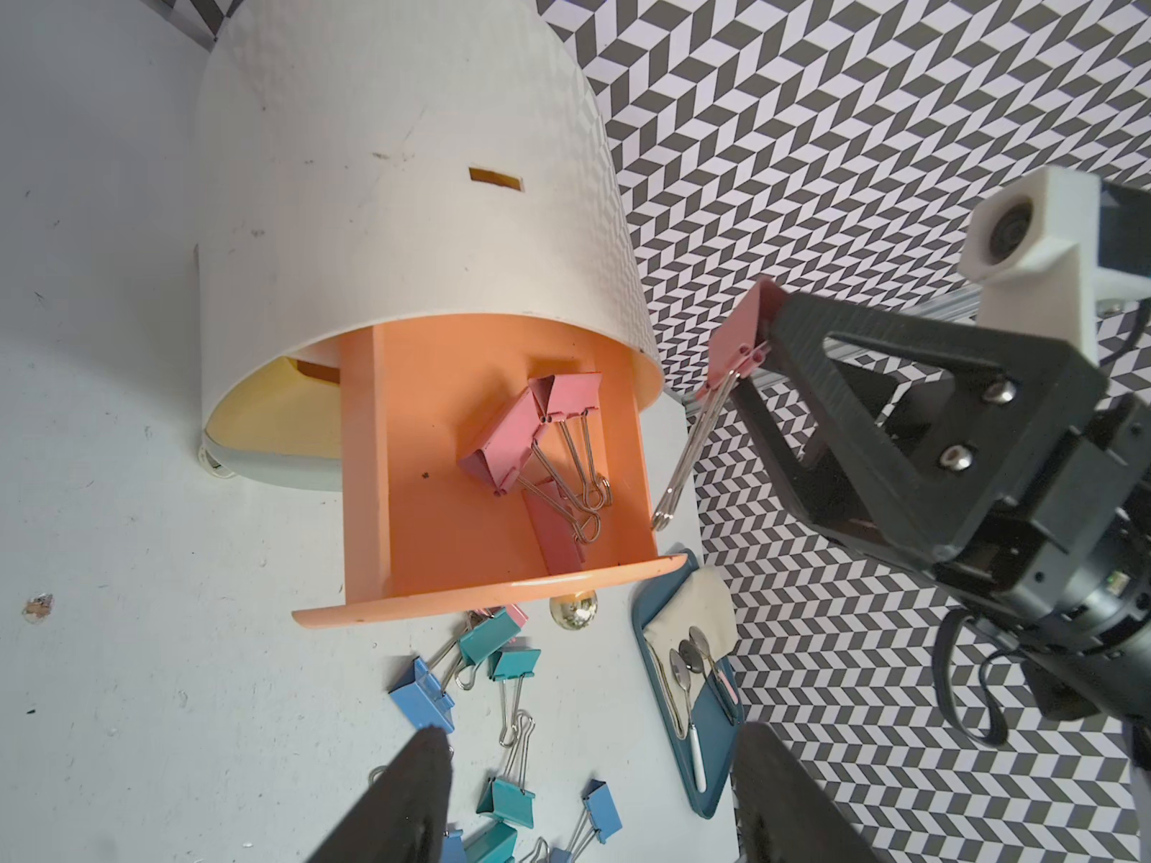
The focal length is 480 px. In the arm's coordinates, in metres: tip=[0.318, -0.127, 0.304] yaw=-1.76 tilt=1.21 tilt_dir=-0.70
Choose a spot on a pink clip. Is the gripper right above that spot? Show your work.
Pink clip: at (497, 459)
Where the gripper would land: (132, 732)
Error right in the picture ≈ 0.059 m
Error up in the picture ≈ 0.108 m
Picture right, in the arm's axes = (cos(yaw), sin(yaw)) = (cos(-1.76), sin(-1.76)) = (-0.188, -0.982)
Picture up, in the arm's axes = (-sin(yaw), cos(yaw)) = (0.982, -0.188)
Move = error right × picture right + error up × picture up = 0.059 × (-0.188, -0.982) + 0.108 × (0.982, -0.188) = (0.095, -0.078) m
Goal = tip + move = (0.318, -0.127) + (0.095, -0.078) = (0.413, -0.205) m
Distance to move = √(0.095² + (-0.078)²) = 0.123 m
Lined up (within 0.02 m)? 0.123 ≥ 0.02, so no
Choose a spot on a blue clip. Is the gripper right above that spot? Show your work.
Blue clip: at (421, 696)
Where the gripper would land: (132, 732)
Error right in the picture ≈ 0.160 m
Error up in the picture ≈ 0.021 m
Picture right, in the arm's axes = (cos(yaw), sin(yaw)) = (cos(-1.76), sin(-1.76)) = (-0.188, -0.982)
Picture up, in the arm's axes = (-sin(yaw), cos(yaw)) = (0.982, -0.188)
Move = error right × picture right + error up × picture up = 0.160 × (-0.188, -0.982) + 0.021 × (0.982, -0.188) = (-0.009, -0.161) m
Goal = tip + move = (0.318, -0.127) + (-0.009, -0.161) = (0.309, -0.288) m
Distance to move = √((-0.009)² + (-0.161)²) = 0.161 m
Lined up (within 0.02 m)? 0.161 ≥ 0.02, so no
